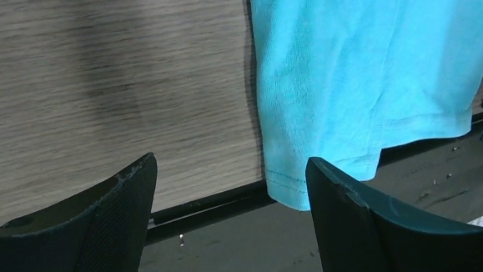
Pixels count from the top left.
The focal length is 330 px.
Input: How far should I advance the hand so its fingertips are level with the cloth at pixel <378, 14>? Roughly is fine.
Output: ~0.08m.
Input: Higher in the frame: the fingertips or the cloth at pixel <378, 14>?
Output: The cloth at pixel <378, 14>.
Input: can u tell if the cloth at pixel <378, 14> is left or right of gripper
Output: Right.
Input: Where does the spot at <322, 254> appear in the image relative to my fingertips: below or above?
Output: Below.
